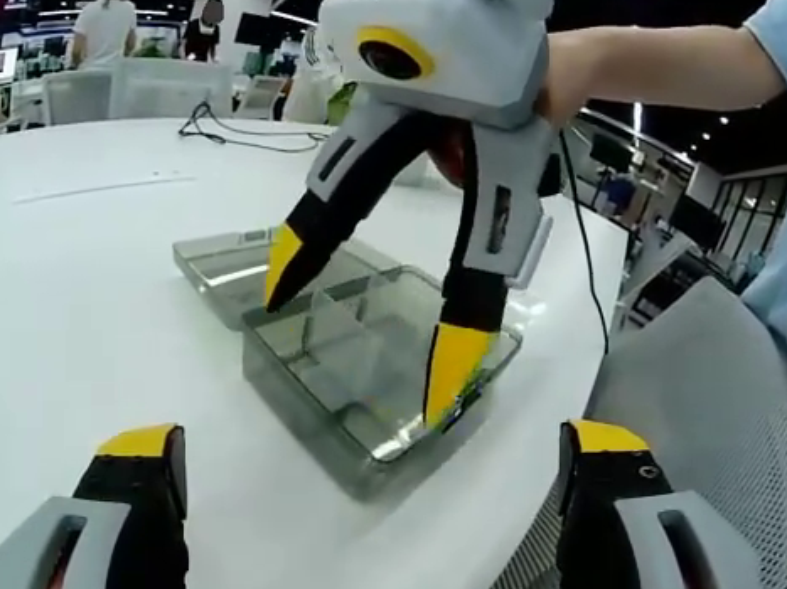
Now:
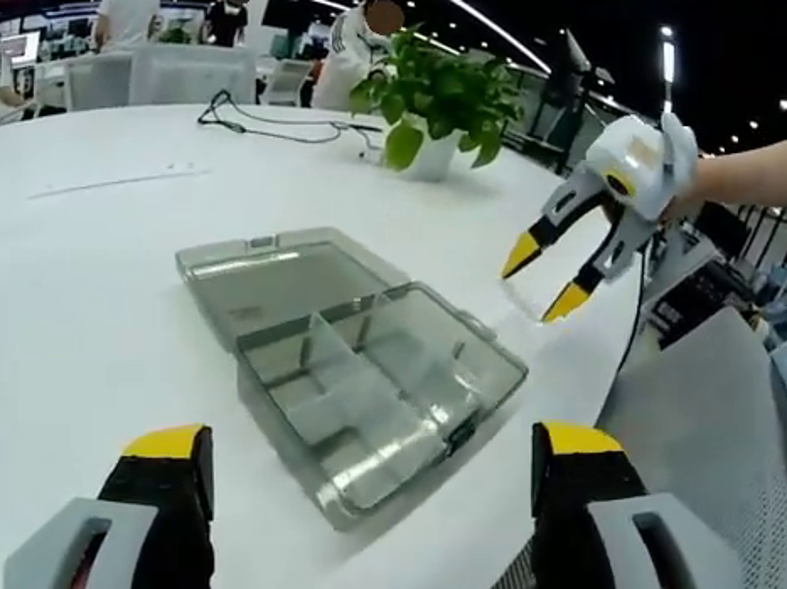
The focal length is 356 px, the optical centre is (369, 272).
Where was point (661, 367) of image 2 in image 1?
[648, 342]
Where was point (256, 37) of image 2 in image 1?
[229, 55]
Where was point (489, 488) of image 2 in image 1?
[497, 454]
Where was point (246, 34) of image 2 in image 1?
[219, 52]
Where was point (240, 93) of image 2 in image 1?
[217, 107]
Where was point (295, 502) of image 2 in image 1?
[310, 475]
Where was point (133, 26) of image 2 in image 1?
[110, 43]
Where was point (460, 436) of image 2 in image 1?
[466, 399]
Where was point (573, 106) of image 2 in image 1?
hidden
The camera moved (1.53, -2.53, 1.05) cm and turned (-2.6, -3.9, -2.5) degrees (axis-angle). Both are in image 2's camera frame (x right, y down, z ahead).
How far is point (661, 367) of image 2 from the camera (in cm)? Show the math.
Same point in image 1: (648, 342)
Lens distortion: too large to triangulate
Depth by eye ≈ 26.5 cm
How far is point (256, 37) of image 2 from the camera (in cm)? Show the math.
Same point in image 1: (229, 55)
Lens distortion: too large to triangulate
Depth by eye ≈ 312.4 cm
